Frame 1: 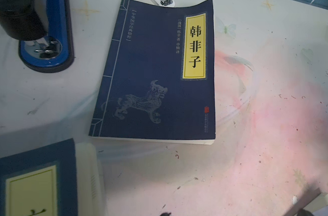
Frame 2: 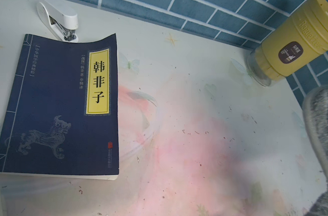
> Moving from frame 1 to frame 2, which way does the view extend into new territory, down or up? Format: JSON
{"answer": "up"}
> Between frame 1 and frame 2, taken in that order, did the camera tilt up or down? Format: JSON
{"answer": "up"}
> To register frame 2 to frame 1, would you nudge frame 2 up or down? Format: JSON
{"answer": "up"}
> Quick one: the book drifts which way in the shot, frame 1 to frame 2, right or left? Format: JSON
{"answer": "left"}
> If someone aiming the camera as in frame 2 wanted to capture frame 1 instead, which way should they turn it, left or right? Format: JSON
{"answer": "left"}
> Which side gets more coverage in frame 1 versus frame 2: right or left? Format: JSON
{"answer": "left"}
